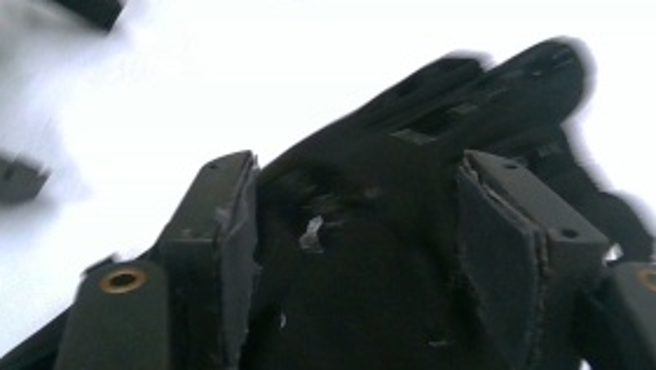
<question>If I'm looking through this camera, how far away is the surface at 551,336?</question>
<answer>About 7.4 cm.</answer>
<question>depth of the black glove at 406,352</question>
<answer>About 13.2 cm from the camera.</answer>
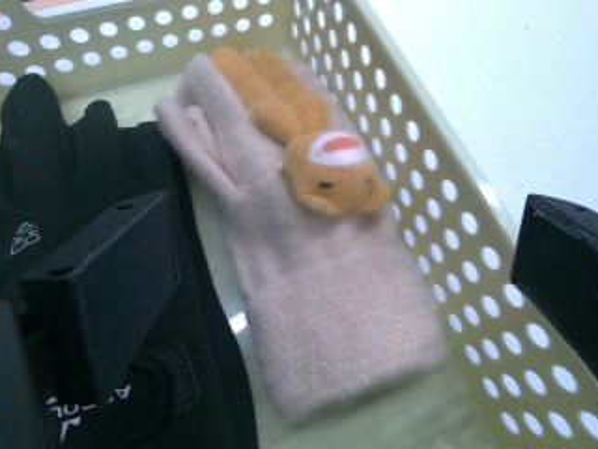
<question>If I'm looking through this camera, how far away is the black glove at 36,188?</question>
<answer>About 18.7 cm.</answer>
<question>depth of the surface at 494,130</question>
<answer>About 25.7 cm from the camera.</answer>
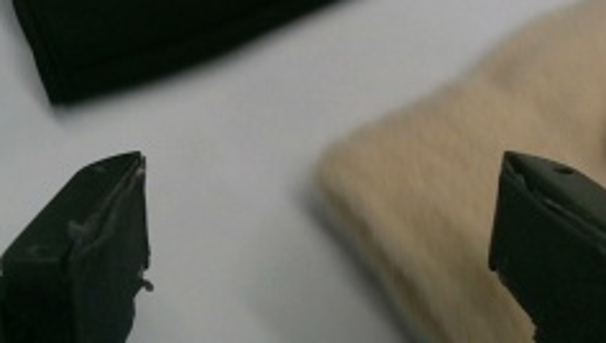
<question>If I'm looking through this camera, how far away is the cream glove at 441,221?</question>
<answer>About 12.1 cm.</answer>
<question>depth of the surface at 49,257</question>
<answer>About 6.5 cm from the camera.</answer>
